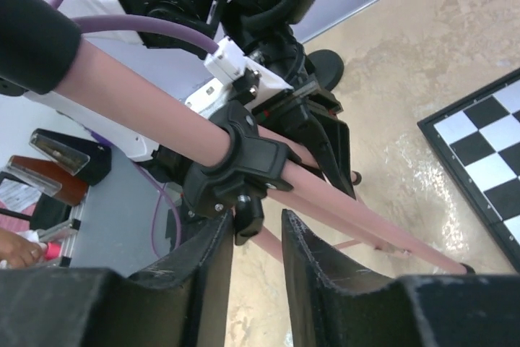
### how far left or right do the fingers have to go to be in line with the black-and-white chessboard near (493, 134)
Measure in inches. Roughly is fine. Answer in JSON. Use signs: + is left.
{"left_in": -11}

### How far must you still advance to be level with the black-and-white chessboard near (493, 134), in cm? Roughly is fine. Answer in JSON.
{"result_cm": 20}

